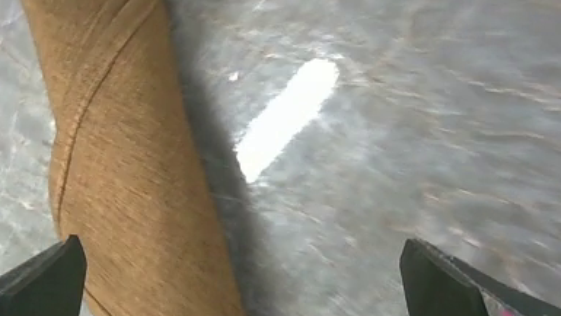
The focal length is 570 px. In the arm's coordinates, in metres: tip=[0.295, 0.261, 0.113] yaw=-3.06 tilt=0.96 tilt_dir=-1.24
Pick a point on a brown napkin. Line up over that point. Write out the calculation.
Brown napkin: pixel (127, 181)
Going straight down, the gripper lands at: (319, 236)
Offset right in the picture ≈ -0.065 m
Offset up in the picture ≈ 0.022 m
Picture right, in the arm's axes = (cos(yaw), sin(yaw)) = (cos(-3.06), sin(-3.06)) = (-0.997, -0.082)
Picture up, in the arm's axes = (-sin(yaw), cos(yaw)) = (0.082, -0.997)
Move = offset right × picture right + offset up × picture up = -0.065 × (-0.997, -0.082) + 0.022 × (0.082, -0.997) = (0.067, -0.017) m
Target = tip + move = (0.295, 0.261) + (0.067, -0.017) = (0.362, 0.244) m
Length of the move = √(0.067² + (-0.017)²) = 0.069 m
Lined up before moving (within 0.02 m)? 0.069 ≥ 0.02, so no
